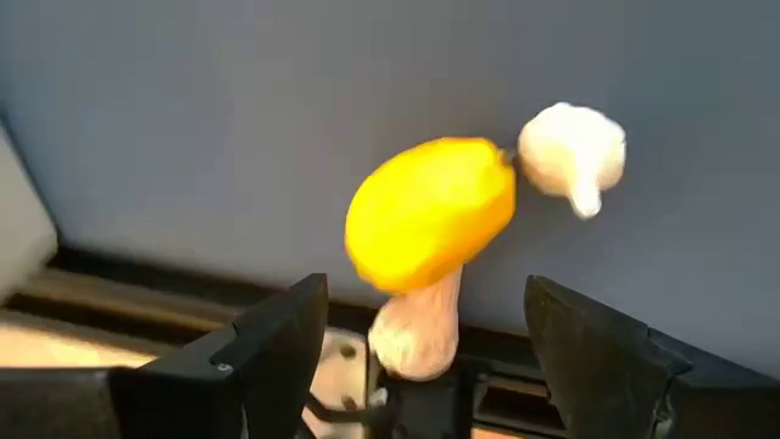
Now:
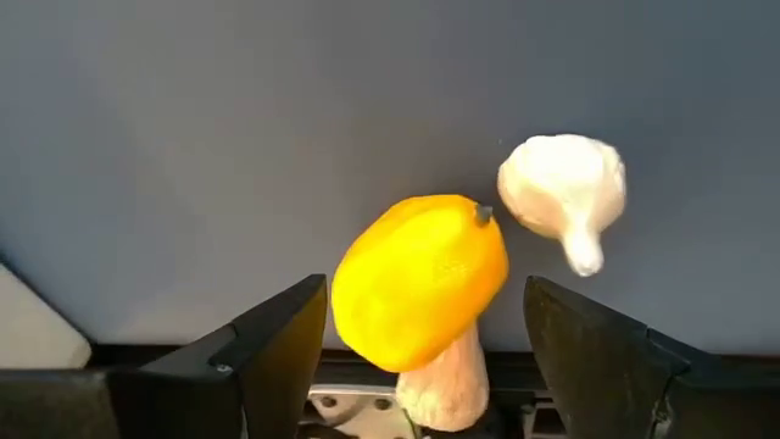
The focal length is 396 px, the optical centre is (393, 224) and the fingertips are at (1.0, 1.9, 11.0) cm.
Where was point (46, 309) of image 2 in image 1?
[28, 188]
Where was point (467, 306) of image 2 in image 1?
[475, 234]
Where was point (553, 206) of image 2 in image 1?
[566, 161]
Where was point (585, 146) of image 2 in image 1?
[600, 118]
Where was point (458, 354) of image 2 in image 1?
[441, 300]
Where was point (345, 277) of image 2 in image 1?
[367, 193]
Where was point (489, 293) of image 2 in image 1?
[495, 227]
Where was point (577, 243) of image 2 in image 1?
[582, 191]
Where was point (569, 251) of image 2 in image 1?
[575, 197]
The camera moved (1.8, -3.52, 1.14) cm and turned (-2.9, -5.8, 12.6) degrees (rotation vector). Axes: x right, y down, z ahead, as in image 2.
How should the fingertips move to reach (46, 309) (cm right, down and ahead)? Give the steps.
In image 1: (28, 188)
Lens distortion: small
Without the rotation = (28, 188) rotated by (2.9, 5.8, -12.6) degrees = (94, 242)
Shift in y = 242 - 309 = -67 px
Pixels from centre = 242 - 224 = 18 px
Depth = (focal length × move down - pixels from centre × move ahead) / shift = (396 × (-3.52) - 18 × 1.14) / (-67) = (-1393.92 - 20.52) / (-67) = -1414.44 / (-67) = 21.1 cm
Right of the camera ≈ -18.7 cm
Down from the camera ≈ 4.5 cm
Offset = (right, down, depth) - fingertips = (-18.7, 4.5, 21.1) - (1.0, 1.9, 11.0) = (-19.7, 2.6, 10.1) cm
Between the fingers? no
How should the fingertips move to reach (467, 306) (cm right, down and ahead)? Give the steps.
In image 1: (475, 234)
Lens distortion: small
Without the rotation = (475, 234) rotated by (2.9, 5.8, -12.6) degrees = (516, 191)
Shift in y = 191 - 306 = -115 px
Pixels from centre = 191 - 224 = -33 px
Depth = (focal length × move down - pixels from centre × move ahead) / shift = (396 × (-3.52) - (-33) × 1.14) / (-115) = (-1393.92 - (-37.62)) / (-115) = -1356.3 / (-115) = 11.8 cm
Right of the camera = (x - centre x) × depth / focal length = (467 - 393) × 11.8 / 396 = 2.2 cm
Down from the camera = (y - centre y) × depth / focal length = (306 - 224) × 11.8 / 396 = 2.4 cm
Offset = (right, down, depth) - fingertips = (2.2, 2.4, 11.8) - (1.0, 1.9, 11.0) = (1.2, 0.5, 0.8) cm
Between the fingers? maybe
